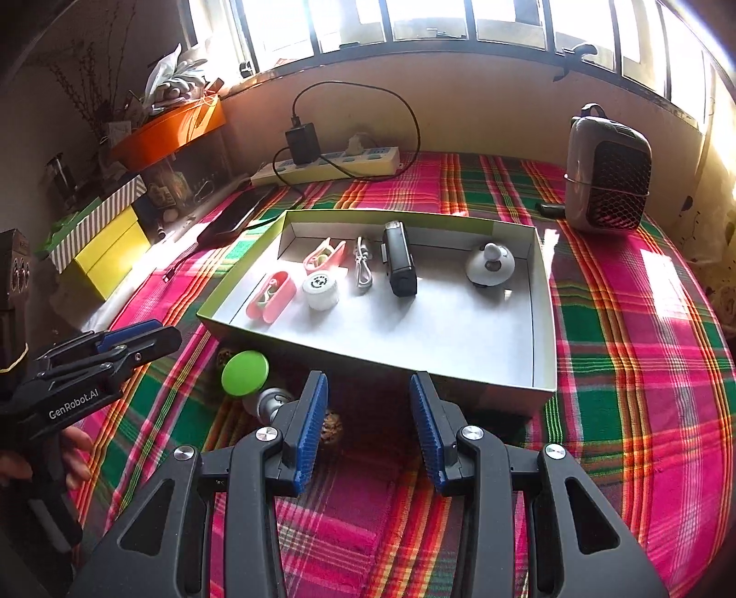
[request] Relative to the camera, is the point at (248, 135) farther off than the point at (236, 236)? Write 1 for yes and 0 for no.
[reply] 1
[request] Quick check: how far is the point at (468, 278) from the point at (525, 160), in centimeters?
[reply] About 36.6 cm
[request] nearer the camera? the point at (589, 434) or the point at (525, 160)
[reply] The point at (589, 434)
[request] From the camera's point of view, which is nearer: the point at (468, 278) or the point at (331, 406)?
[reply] The point at (331, 406)
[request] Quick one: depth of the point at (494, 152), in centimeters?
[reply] About 41.5 cm
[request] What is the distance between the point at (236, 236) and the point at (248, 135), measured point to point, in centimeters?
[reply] About 34.5 cm
